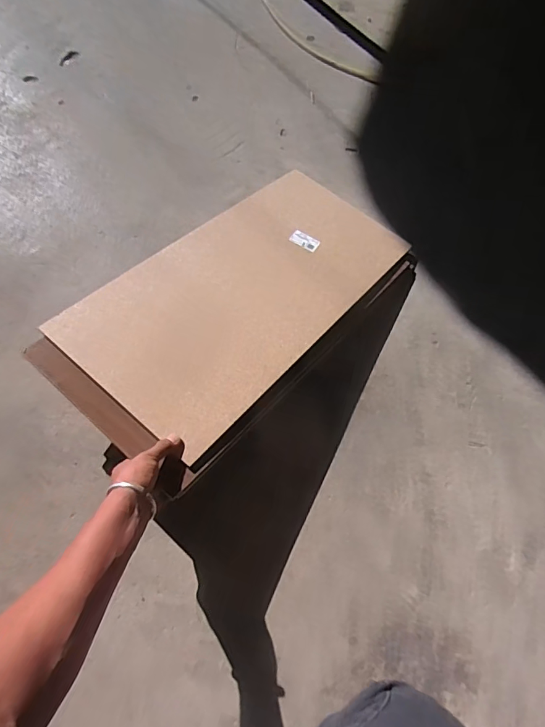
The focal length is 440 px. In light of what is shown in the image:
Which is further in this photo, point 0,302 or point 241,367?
point 0,302

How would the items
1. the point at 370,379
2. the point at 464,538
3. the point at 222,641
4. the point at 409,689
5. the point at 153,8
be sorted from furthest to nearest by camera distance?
the point at 153,8
the point at 370,379
the point at 464,538
the point at 222,641
the point at 409,689

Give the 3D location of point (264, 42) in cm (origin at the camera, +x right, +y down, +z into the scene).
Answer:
(-2.2, -93.2, 127.0)

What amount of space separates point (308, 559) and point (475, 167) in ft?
3.040

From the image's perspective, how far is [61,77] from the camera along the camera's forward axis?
1163 mm

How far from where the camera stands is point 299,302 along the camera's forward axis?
831mm

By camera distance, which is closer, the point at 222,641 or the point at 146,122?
the point at 222,641

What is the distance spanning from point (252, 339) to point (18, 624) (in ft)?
1.683

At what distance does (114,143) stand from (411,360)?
2.880 ft

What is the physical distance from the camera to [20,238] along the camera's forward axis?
3.184 ft

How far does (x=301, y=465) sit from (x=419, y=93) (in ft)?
3.395

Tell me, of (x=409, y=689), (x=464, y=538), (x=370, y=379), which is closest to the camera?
(x=409, y=689)

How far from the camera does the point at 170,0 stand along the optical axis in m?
1.325

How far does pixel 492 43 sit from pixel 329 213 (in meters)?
0.713

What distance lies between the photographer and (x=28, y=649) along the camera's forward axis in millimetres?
387

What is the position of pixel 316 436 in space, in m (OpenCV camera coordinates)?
(0.078, 0.130, 0.781)

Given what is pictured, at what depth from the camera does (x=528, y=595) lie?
2.371 ft

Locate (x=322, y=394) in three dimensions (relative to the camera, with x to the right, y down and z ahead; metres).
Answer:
(0.091, 0.056, 0.802)

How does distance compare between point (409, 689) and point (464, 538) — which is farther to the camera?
point (464, 538)

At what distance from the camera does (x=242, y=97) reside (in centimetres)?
118.1

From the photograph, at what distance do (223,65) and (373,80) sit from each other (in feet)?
1.396

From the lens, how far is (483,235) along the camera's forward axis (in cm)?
102.4

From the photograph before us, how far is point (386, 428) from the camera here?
0.825 metres
